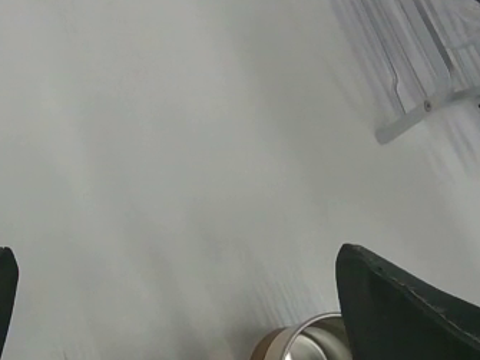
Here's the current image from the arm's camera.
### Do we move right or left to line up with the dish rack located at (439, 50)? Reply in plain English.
The side of the gripper that the dish rack located at (439, 50) is on is the right.

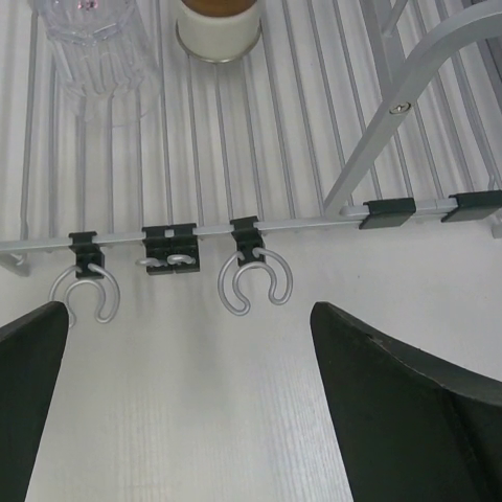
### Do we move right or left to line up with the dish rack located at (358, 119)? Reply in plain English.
The side of the gripper that the dish rack located at (358, 119) is on is the right.

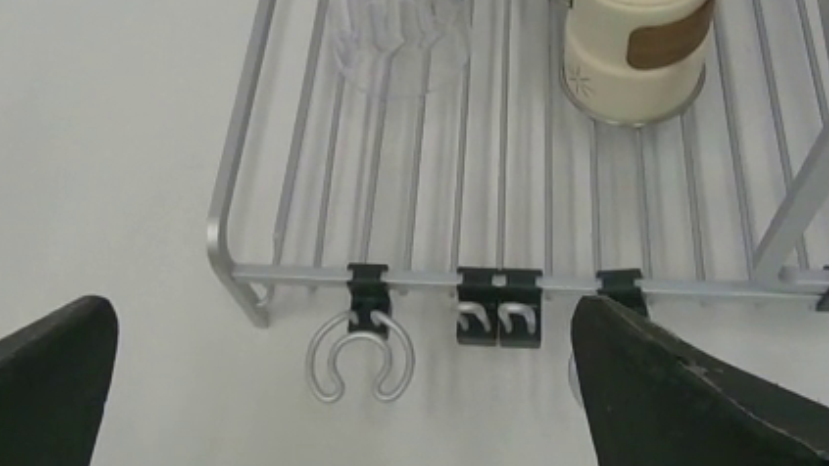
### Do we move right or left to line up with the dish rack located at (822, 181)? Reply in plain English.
The side of the gripper that the dish rack located at (822, 181) is on is the right.

